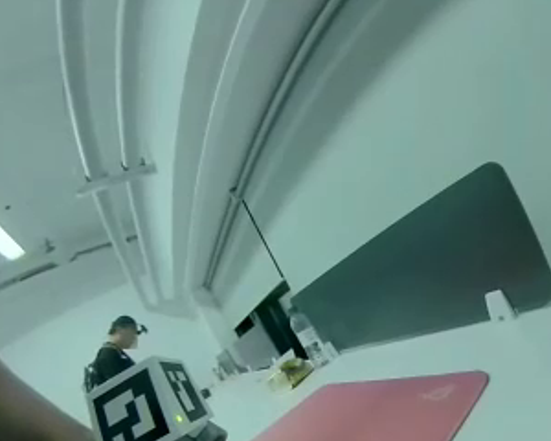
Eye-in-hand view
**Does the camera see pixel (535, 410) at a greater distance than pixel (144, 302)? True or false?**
false

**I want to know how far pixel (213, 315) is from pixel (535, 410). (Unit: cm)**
296.8 cm

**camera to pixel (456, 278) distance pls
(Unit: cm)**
42.1 cm

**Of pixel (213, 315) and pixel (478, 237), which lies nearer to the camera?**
pixel (478, 237)

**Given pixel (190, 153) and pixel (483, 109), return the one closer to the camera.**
pixel (483, 109)

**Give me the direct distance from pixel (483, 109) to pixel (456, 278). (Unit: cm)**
42.1 cm

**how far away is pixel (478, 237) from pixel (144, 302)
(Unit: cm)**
330.6 cm

